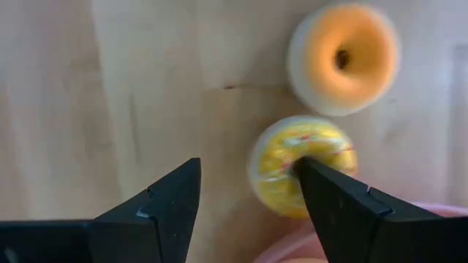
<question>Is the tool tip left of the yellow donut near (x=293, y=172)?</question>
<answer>yes</answer>
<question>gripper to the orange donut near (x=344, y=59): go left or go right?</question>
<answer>right</answer>
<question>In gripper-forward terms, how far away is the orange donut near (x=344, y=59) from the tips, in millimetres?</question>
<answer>6</answer>
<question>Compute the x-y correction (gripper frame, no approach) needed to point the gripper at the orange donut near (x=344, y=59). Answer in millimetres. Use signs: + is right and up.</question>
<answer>(36, 49)</answer>
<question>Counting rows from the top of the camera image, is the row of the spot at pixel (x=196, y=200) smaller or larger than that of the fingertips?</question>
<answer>larger</answer>
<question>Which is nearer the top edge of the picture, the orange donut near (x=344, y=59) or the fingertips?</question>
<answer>the orange donut near (x=344, y=59)</answer>
